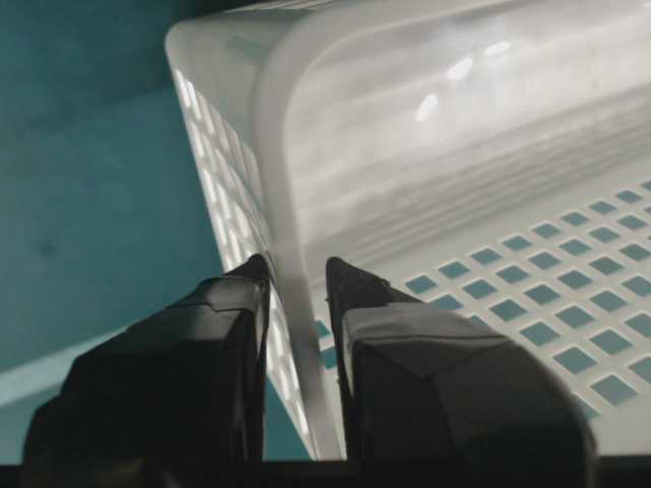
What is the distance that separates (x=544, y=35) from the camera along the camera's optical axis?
0.852 ft

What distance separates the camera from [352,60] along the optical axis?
0.228 meters

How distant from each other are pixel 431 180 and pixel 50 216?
0.149m

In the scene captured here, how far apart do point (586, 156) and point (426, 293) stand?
11.4 centimetres

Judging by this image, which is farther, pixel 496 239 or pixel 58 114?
pixel 496 239

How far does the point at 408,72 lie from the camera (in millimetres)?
240

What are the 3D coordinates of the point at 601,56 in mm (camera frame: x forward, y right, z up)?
(280, 125, 80)

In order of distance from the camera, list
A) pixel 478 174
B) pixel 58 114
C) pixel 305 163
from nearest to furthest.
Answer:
1. pixel 58 114
2. pixel 305 163
3. pixel 478 174

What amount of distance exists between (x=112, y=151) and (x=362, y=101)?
0.090 meters

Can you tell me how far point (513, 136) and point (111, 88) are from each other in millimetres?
168

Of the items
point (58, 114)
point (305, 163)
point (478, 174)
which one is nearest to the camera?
point (58, 114)

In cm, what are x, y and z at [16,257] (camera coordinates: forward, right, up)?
(21.3, -9.8, -0.6)

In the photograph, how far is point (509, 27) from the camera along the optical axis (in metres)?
0.250

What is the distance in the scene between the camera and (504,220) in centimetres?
27.9

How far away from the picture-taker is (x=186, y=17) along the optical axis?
8.21 inches

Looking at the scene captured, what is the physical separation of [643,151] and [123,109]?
0.235m

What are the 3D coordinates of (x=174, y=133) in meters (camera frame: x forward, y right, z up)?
(0.221, -0.048, 0.036)

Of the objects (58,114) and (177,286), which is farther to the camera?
(177,286)

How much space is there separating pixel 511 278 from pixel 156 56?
0.510ft

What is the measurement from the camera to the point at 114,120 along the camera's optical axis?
21.0 centimetres

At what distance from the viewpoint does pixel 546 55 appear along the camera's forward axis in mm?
266

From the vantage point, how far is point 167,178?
0.742 ft

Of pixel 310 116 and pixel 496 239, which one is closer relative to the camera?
pixel 310 116
